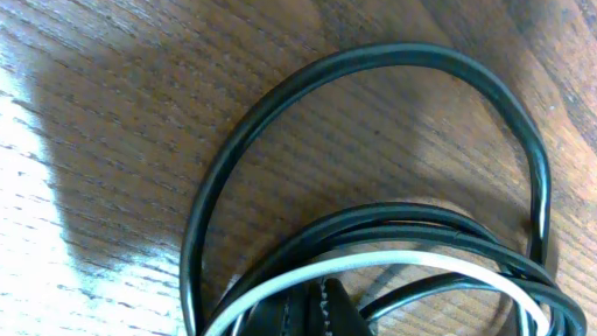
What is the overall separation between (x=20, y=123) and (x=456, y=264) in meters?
0.100

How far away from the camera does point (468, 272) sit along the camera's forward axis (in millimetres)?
98

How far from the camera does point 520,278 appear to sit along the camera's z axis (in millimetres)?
107

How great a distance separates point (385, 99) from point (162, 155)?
4.9 centimetres

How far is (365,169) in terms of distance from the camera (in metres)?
0.090

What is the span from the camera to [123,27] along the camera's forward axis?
0.214 ft

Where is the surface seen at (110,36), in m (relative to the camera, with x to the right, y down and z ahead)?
(-0.032, -0.023, 0.065)

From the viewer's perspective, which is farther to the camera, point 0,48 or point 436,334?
point 436,334

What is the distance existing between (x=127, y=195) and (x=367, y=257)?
0.183 ft

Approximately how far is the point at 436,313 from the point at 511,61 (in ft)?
0.250

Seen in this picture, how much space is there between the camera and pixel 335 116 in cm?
8.2

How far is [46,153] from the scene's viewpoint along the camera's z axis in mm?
70

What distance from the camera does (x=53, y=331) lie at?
0.084 metres

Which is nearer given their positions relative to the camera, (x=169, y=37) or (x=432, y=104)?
(x=169, y=37)

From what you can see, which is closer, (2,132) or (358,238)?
(2,132)

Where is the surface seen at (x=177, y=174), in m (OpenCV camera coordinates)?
(-0.025, 0.001, 0.078)

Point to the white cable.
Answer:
(397,257)

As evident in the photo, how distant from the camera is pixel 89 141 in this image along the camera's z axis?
7.1 centimetres
